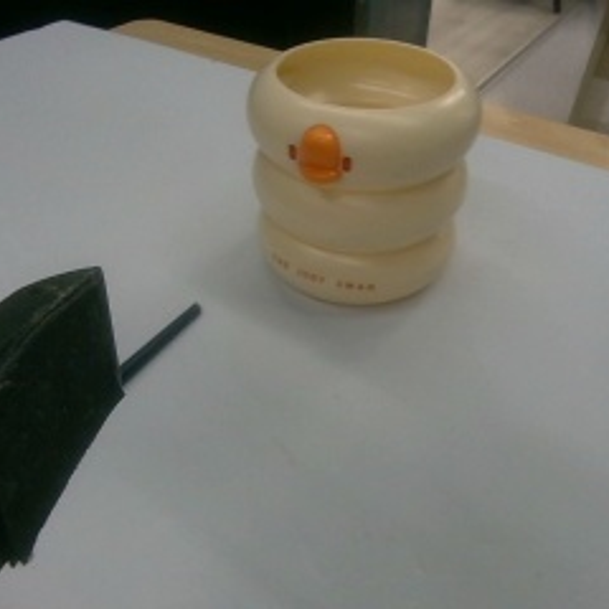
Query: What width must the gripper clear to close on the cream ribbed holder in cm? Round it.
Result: Looks like 10 centimeters.
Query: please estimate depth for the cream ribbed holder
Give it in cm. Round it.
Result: The depth is 23 centimeters.
